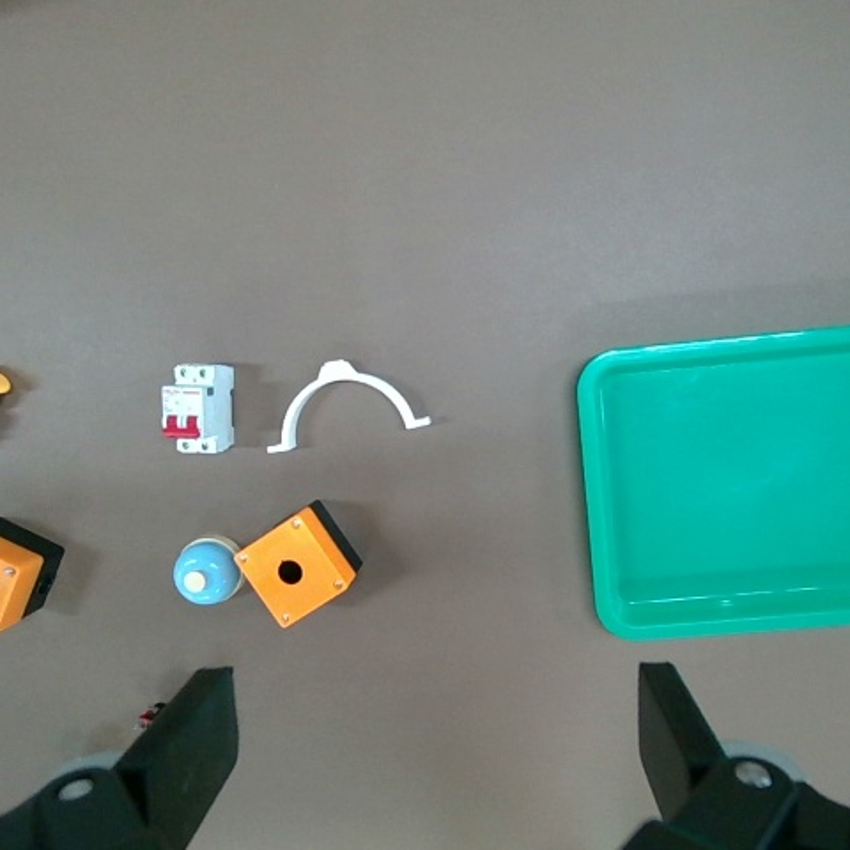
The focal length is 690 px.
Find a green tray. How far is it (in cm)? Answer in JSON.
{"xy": [780, 479], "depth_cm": 62.0}
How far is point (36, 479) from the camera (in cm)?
66.4
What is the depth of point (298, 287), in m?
0.62
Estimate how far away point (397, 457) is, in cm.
64.0
